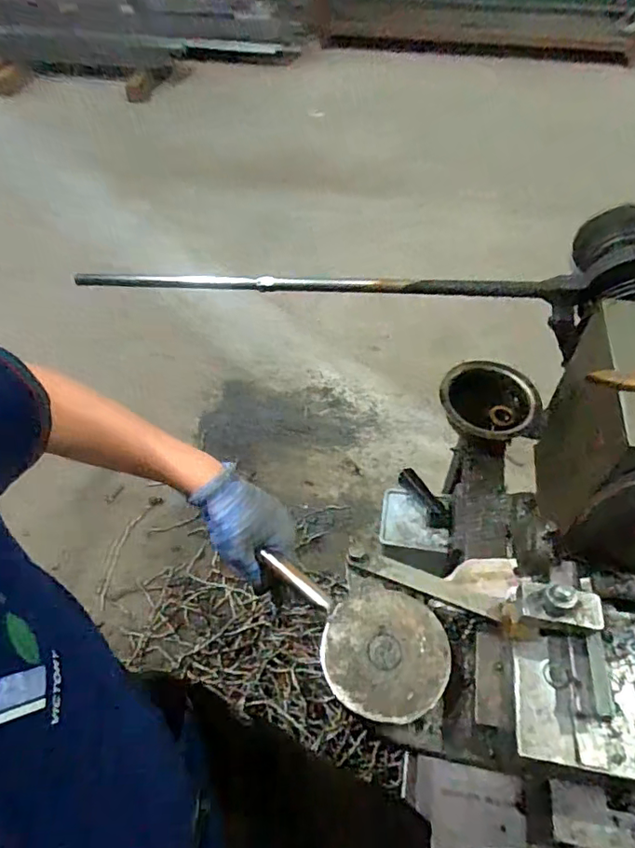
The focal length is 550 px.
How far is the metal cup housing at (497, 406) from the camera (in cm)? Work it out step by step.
Opposite edges: (440, 401), (541, 401)
Actual size ≈ 14.1 cm
Size in pixels = 541 - 440 = 101 px
Distance from the camera = focal length · actual size / size in pixels = 550 · 14.1 / 101 = 76.8 cm
